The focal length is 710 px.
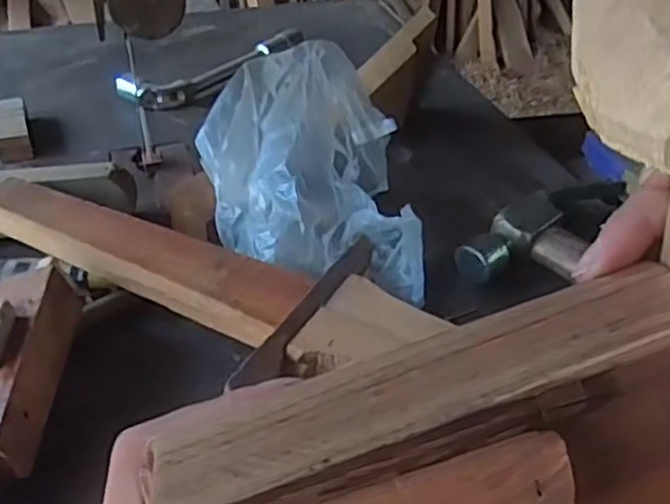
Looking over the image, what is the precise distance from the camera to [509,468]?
18.9 cm

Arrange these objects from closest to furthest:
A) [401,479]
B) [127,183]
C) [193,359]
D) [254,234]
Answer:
[401,479] → [193,359] → [254,234] → [127,183]

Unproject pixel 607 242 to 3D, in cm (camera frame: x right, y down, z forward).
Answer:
(8.7, -0.3, 22.8)

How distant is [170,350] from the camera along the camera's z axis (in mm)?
374

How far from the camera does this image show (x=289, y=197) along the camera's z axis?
1.340ft

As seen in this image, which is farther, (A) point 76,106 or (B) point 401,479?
(A) point 76,106

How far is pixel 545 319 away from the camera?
0.697 ft

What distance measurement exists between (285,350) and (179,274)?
77 millimetres

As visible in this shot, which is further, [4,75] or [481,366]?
[4,75]

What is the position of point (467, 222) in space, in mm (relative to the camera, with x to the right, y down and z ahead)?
(86, -19, 465)

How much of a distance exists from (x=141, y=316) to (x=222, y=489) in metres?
0.23

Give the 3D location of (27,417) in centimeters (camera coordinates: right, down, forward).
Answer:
(-13.5, 7.3, 31.3)

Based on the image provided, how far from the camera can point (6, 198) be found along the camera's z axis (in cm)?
41.5

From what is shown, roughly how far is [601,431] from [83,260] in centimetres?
29.2

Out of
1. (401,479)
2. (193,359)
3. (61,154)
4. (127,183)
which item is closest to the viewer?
(401,479)

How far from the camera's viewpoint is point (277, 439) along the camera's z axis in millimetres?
183

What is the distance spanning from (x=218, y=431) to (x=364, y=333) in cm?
16.0

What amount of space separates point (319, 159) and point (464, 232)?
10.6cm

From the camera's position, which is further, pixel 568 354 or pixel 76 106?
pixel 76 106

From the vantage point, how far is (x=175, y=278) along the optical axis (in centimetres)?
36.9

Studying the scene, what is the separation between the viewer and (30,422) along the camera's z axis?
1.030ft

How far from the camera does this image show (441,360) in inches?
7.90

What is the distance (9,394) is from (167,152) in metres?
0.30
